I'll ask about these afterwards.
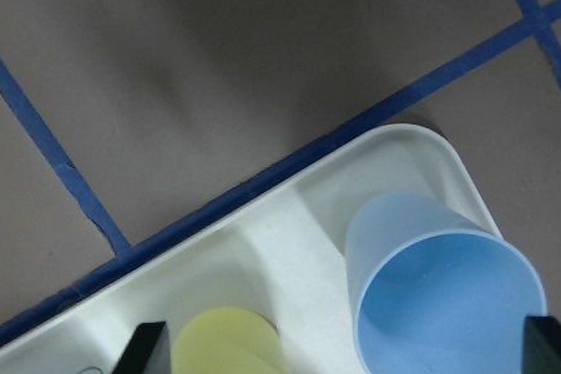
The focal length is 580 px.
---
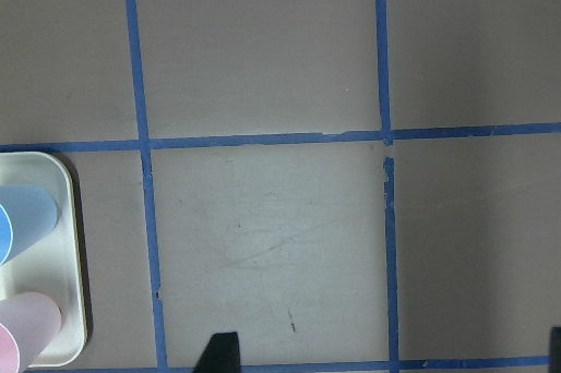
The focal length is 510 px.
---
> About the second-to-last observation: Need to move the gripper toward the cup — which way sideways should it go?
Right
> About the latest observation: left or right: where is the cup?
Left
